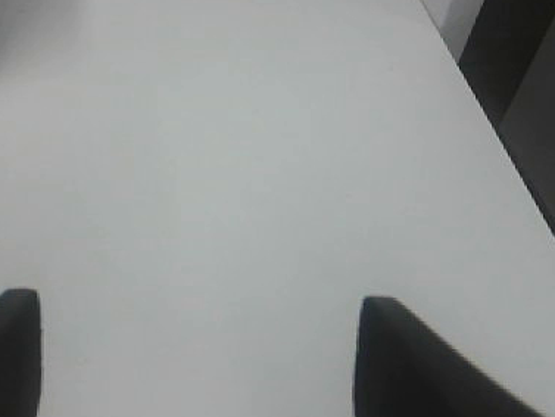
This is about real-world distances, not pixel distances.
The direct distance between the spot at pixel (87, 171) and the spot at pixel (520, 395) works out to 27 centimetres.
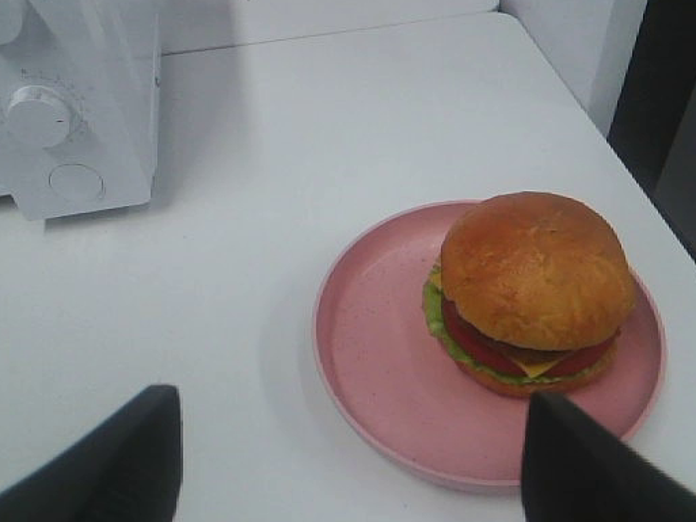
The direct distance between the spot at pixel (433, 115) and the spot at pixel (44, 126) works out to 31 centimetres.
